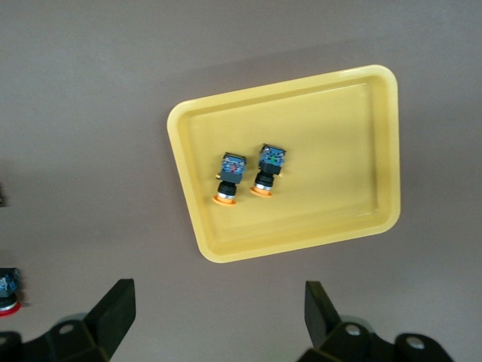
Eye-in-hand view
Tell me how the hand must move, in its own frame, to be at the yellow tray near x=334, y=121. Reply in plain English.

It needs 157 mm right, 121 mm up and 309 mm forward.

